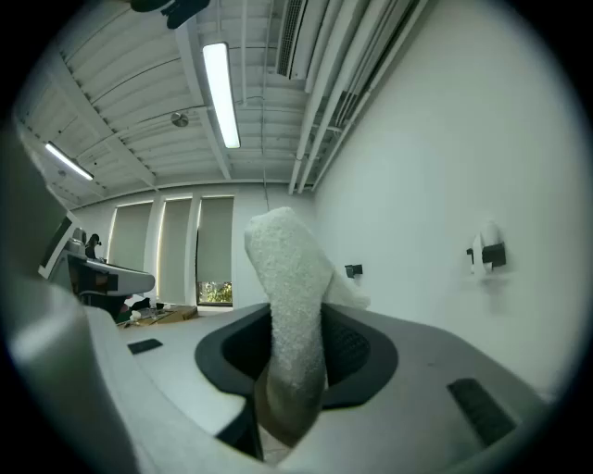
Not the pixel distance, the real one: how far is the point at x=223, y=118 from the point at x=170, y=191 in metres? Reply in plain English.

The Euclidean distance from the point at x=223, y=118 to the point at x=170, y=191 measures 2.25 m.

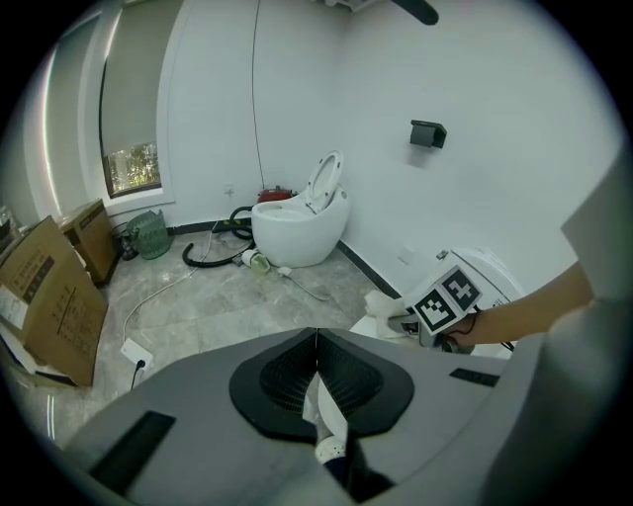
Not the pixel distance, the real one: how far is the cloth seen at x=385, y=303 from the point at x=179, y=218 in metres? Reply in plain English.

The Euclidean distance from the cloth seen at x=385, y=303 to the point at x=179, y=218 measures 1.76 m.

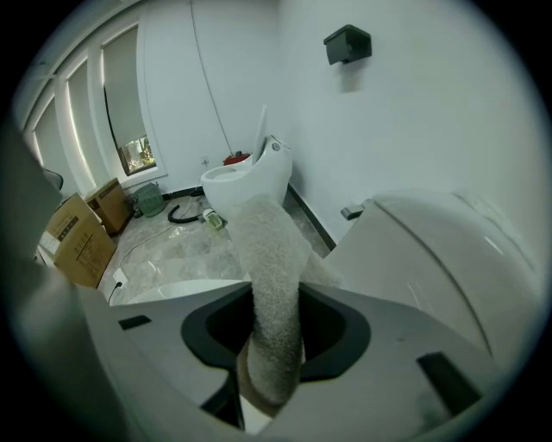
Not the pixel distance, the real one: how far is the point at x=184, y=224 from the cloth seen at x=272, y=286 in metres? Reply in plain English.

The Euclidean distance from the point at x=184, y=224 to the cloth seen at x=272, y=286 measures 1.31 m.

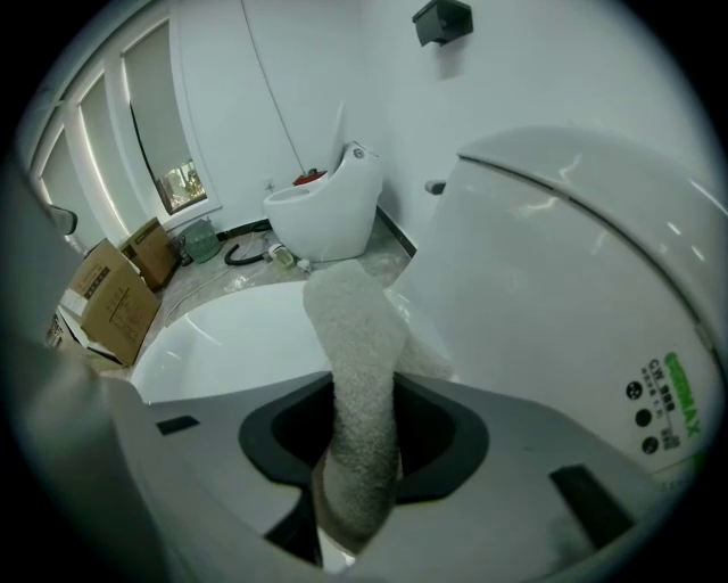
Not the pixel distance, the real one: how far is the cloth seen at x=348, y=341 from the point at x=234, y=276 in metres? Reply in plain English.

The Euclidean distance from the cloth seen at x=348, y=341 to the point at x=234, y=276 measures 1.29 m.

